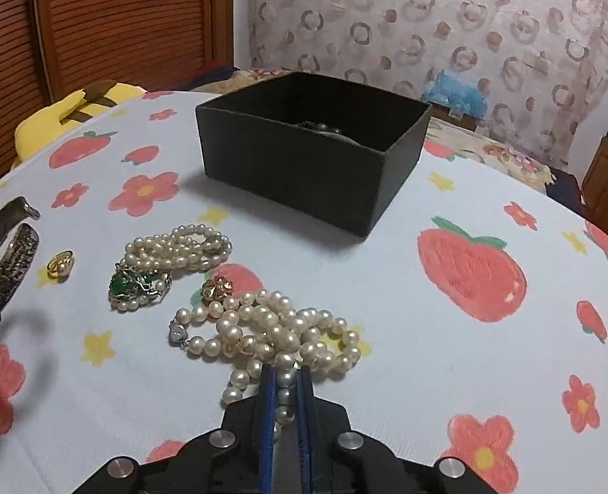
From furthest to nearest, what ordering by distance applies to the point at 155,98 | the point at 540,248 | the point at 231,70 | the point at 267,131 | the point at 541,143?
the point at 541,143
the point at 231,70
the point at 155,98
the point at 540,248
the point at 267,131

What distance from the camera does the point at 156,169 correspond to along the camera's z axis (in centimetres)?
24.3

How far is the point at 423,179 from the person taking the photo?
253mm

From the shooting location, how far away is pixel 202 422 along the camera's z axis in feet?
0.36

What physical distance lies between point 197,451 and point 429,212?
207 millimetres

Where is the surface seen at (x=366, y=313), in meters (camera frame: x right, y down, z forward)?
(0.030, 0.032, 0.154)

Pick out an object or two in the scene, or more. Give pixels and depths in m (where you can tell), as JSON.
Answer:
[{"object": "big pearl necklace", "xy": [276, 333]}, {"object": "open black box", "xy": [314, 150], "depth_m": 0.173}, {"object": "gold ring", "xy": [60, 264]}, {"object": "green pendant", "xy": [138, 283], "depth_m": 0.150}]

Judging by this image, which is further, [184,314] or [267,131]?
[267,131]

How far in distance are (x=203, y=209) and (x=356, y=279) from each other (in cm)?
10.8

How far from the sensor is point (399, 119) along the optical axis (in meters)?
0.25

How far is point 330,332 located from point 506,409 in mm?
95

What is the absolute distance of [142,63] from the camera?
2.923 feet

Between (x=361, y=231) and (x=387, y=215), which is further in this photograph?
(x=387, y=215)

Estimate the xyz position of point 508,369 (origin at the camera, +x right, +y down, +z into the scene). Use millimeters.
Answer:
(105, 57, 133)

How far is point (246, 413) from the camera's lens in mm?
85

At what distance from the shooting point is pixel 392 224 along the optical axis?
0.21 m

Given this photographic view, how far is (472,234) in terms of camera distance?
208 mm

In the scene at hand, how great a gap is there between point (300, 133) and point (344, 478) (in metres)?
0.16
